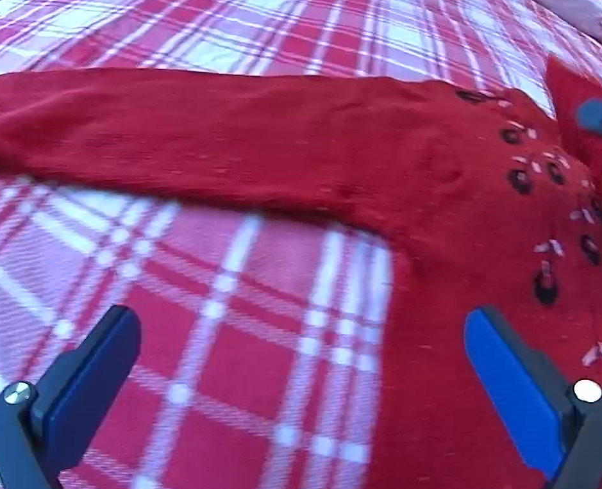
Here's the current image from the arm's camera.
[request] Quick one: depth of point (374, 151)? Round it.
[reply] Roughly 24 centimetres
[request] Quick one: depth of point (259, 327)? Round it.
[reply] Roughly 16 centimetres
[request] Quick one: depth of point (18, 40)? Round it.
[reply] Roughly 26 centimetres
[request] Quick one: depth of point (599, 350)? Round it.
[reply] Roughly 17 centimetres
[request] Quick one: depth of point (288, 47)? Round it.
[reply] Roughly 32 centimetres
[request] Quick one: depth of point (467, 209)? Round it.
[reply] Roughly 22 centimetres
